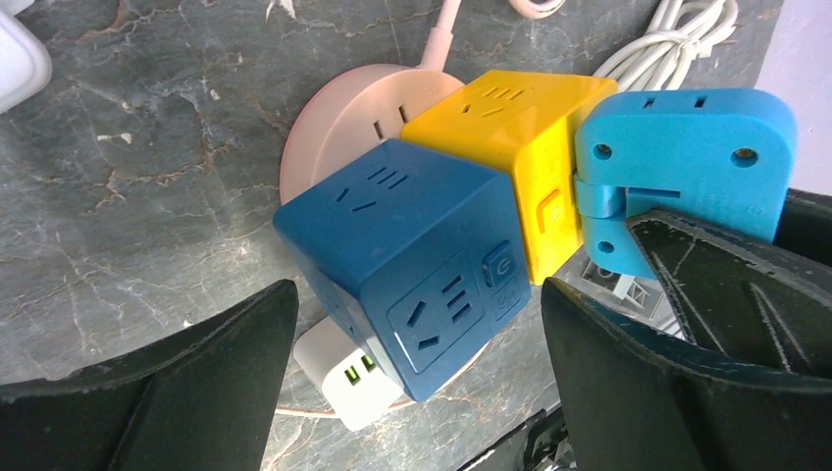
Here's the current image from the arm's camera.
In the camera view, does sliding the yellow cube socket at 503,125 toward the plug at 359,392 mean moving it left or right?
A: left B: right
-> A
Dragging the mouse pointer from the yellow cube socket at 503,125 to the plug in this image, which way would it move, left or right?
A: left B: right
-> A
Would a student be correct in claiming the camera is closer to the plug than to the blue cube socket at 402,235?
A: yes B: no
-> B
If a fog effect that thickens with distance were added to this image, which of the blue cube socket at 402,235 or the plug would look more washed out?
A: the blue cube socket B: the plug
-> B
